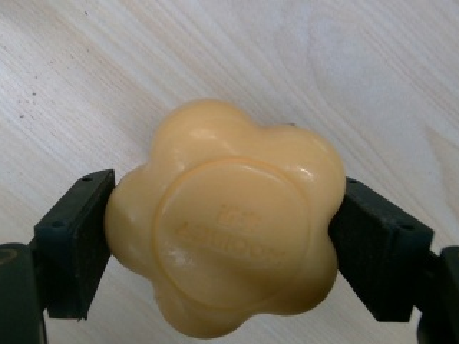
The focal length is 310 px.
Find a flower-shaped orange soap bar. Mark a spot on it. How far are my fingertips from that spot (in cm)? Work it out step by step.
Where the fingertips would meet: pixel (212, 189), depth: about 11.2 cm
Flower-shaped orange soap bar: pixel (220, 211), depth: about 7.0 cm
Ahead = object depth - fingertip depth = 7.0 - 11.2 = -4.2 cm
Right of the fingertips: about -0.1 cm
Down from the fingertips: about 0.2 cm
Total distance = sqrt(ahead^2 + right^2 + down^2) = sqrt((-4.2)^2 + (-0.1)^2 + 0.2^2) = 4.2 cm
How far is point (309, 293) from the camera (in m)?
0.075
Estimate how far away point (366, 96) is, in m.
0.135
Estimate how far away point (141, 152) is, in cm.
14.5
